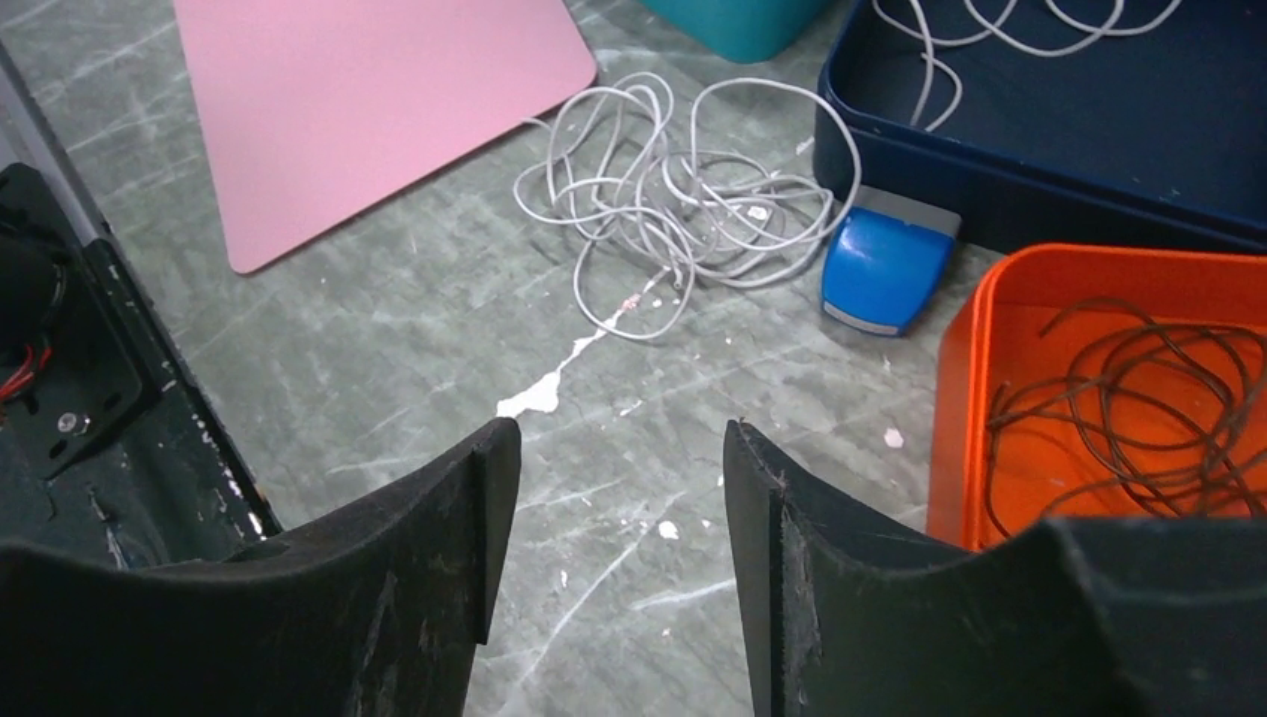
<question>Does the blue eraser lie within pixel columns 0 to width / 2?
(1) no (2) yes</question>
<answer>1</answer>
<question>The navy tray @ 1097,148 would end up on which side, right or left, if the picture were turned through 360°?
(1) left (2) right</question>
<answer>2</answer>
